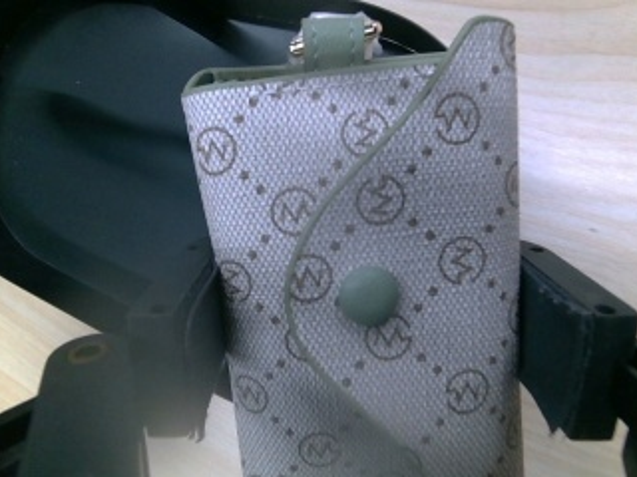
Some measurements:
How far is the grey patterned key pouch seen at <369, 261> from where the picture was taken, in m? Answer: 0.073
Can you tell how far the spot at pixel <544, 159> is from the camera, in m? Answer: 0.150
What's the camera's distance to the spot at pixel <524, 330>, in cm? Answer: 8.2
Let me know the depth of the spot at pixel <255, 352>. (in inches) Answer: 3.1
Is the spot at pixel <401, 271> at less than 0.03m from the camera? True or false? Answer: False.
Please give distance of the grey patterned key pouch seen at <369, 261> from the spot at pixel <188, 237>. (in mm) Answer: 147
